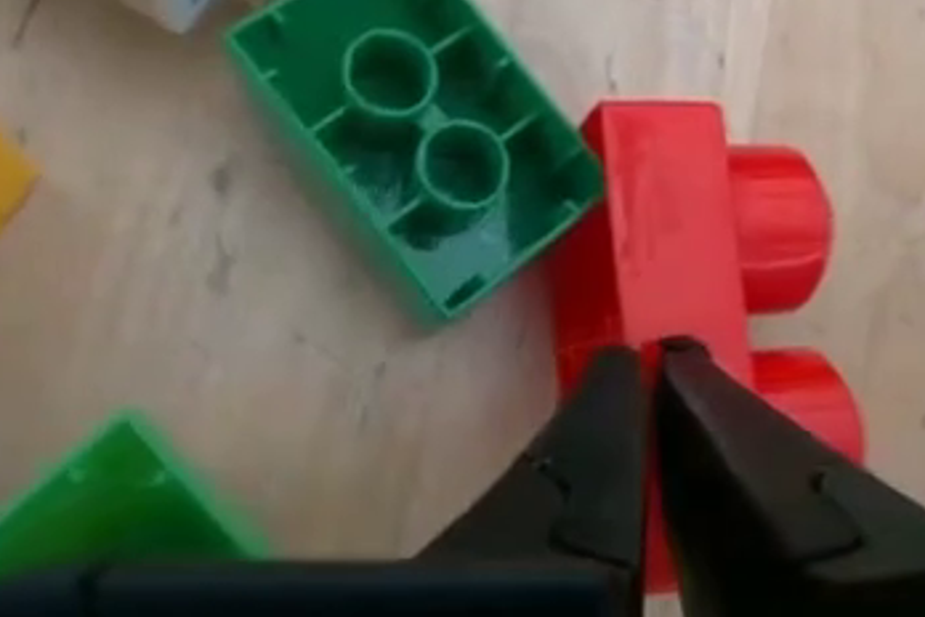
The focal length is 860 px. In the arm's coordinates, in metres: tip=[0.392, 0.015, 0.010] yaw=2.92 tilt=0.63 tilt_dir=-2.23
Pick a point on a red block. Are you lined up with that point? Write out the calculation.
Red block: pixel (729, 243)
Where the gripper would land if it went straight down: (622, 382)
Error right in the picture ≈ 0.006 m
Error up in the picture ≈ 0.016 m
Picture right, in the arm's axes = (cos(yaw), sin(yaw)) = (cos(2.92), sin(2.92)) = (-0.976, 0.220)
Picture up, in the arm's axes = (-sin(yaw), cos(yaw)) = (-0.220, -0.976)
Move = error right · picture right + error up · picture up = 0.006 · (-0.976, 0.220) + 0.016 · (-0.220, -0.976) = (-0.009, -0.014) m
New position = tip + move = (0.392, 0.015) + (-0.009, -0.014) = (0.383, 0.001) m
Distance to move = √((-0.009)² + (-0.014)²) = 0.017 m
Lined up (within 0.02 m)? 0.017 < 0.02, so yes
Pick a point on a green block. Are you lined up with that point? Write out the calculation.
Green block: pixel (410, 150)
Where the gripper would land if it went straight down: (622, 382)
Error right in the picture ≈ -0.030 m
Error up in the picture ≈ 0.026 m
Picture right, in the arm's axes = (cos(yaw), sin(yaw)) = (cos(2.92), sin(2.92)) = (-0.976, 0.220)
Picture up, in the arm's axes = (-sin(yaw), cos(yaw)) = (-0.220, -0.976)
Move = error right · picture right + error up · picture up = -0.030 · (-0.976, 0.220) + 0.026 · (-0.220, -0.976) = (0.024, -0.032) m
New position = tip + move = (0.392, 0.015) + (0.024, -0.032) = (0.416, -0.017) m
Distance to move = √(0.024² + (-0.032)²) = 0.040 m
Lined up (within 0.02 m)? 0.040 ≥ 0.02, so no
